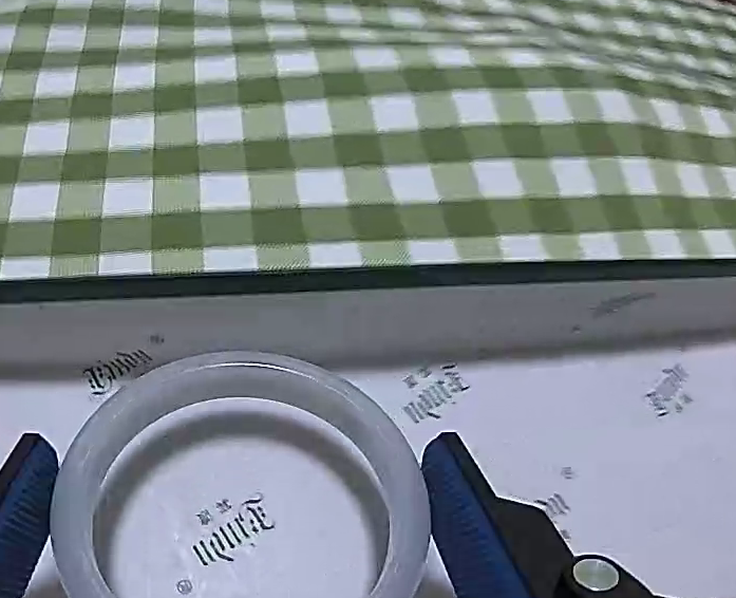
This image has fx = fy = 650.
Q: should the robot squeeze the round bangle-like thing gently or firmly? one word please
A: gently
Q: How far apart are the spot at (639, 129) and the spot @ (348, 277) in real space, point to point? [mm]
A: 150 mm
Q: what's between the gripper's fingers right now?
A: a pale, smooth ring that looks like a bangle is between the fingers.
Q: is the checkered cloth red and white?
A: no, the checkered cloth is green and white.
